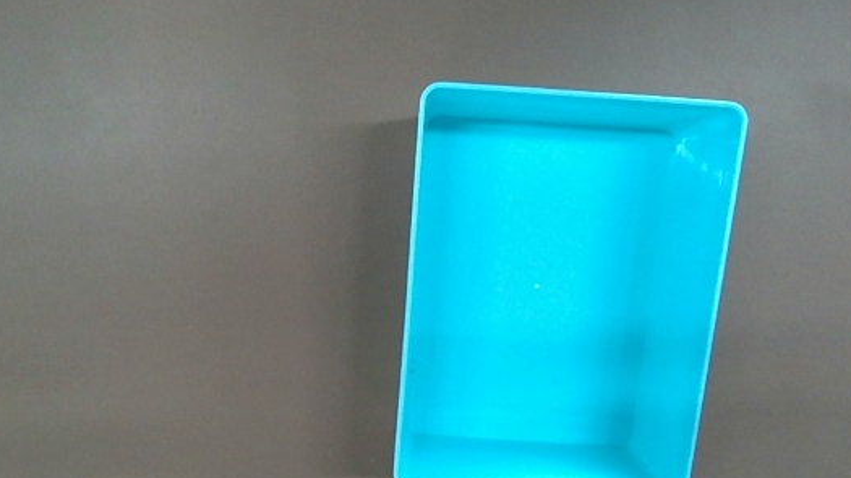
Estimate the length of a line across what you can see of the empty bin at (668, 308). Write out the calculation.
Physical span ≈ 25.6 cm
Edge pixels: (407, 285), (716, 307)
Apparent span = √((716 − 407)² + (307 − 285)²) = 310 px
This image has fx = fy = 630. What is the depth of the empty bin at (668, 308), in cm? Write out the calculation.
Distance from the camera = focal length × physical span / apparent span = 630 × 25.6 / 310 = 52.0 cm
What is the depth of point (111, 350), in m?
0.594
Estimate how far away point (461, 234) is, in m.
0.572
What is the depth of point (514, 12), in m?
0.535
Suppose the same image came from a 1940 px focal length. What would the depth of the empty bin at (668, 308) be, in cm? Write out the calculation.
Distance from the camera = focal length × physical span / apparent span = 1940 × 25.6 / 310 = 160.2 cm
